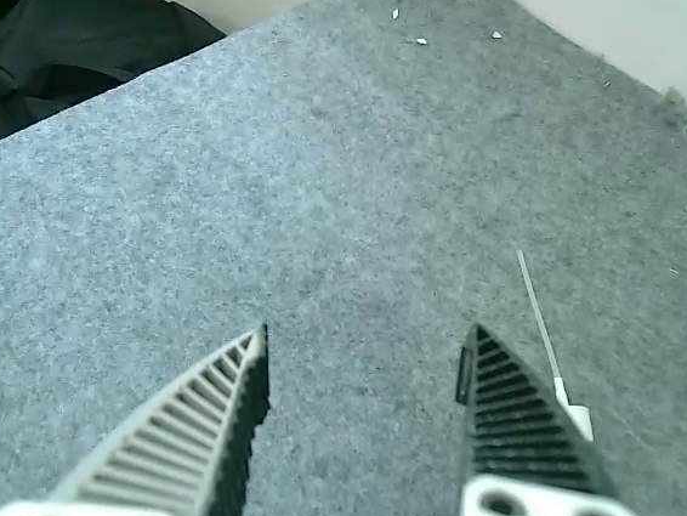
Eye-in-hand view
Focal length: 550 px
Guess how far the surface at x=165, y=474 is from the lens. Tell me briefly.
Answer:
3.3 in.
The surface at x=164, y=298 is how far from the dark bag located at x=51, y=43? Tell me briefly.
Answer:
Approximately 18.1 in.
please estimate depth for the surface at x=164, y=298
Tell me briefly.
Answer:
That's 12.8 in.
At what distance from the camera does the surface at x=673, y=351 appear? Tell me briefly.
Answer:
Looks like 12.8 in.
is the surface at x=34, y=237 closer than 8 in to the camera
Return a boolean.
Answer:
False
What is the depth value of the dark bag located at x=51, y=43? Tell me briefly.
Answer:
I'd say 24.3 in.
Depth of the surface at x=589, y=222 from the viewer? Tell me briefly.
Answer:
About 14.7 in from the camera.
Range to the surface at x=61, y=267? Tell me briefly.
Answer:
The depth is 13.0 in.
